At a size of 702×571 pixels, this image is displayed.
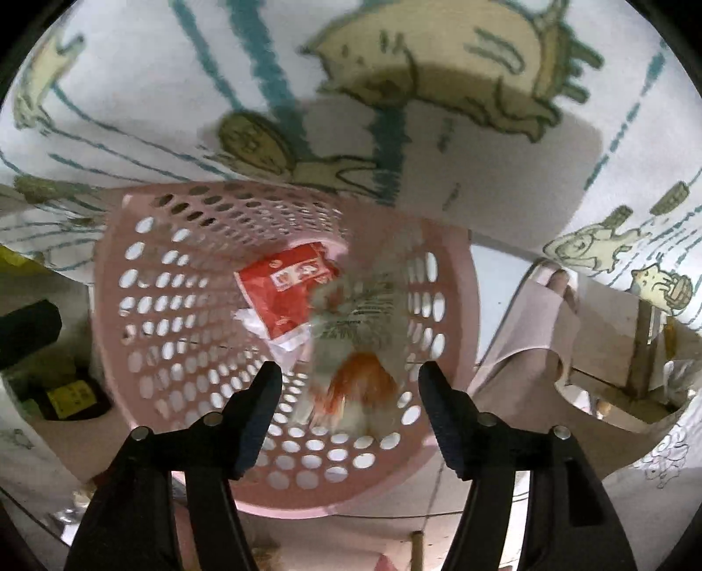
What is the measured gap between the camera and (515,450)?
2.31 inches

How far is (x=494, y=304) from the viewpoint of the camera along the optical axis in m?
0.30

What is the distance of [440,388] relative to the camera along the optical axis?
0.09 m

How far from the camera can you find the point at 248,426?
7.4cm

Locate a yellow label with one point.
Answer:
[70,395]

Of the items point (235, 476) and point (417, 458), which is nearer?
point (235, 476)

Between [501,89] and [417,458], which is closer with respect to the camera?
[501,89]

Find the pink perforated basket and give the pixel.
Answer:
(145, 351)

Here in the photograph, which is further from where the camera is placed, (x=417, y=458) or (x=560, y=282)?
(x=560, y=282)

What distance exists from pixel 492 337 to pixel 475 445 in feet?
0.92

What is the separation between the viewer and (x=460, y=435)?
67 millimetres

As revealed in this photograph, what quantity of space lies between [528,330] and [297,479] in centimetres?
29.1

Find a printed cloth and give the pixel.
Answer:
(131, 110)

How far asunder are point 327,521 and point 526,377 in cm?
40.5

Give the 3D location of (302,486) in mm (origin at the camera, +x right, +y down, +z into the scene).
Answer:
(-30, 119, 137)

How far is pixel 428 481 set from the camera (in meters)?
0.34

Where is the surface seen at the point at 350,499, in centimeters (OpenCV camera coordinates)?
(0.0, 11.3, 11.9)

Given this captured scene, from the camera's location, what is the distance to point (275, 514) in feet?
0.39

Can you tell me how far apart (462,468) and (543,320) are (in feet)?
0.94

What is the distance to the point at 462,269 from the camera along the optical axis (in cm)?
11.2

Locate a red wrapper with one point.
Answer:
(289, 294)
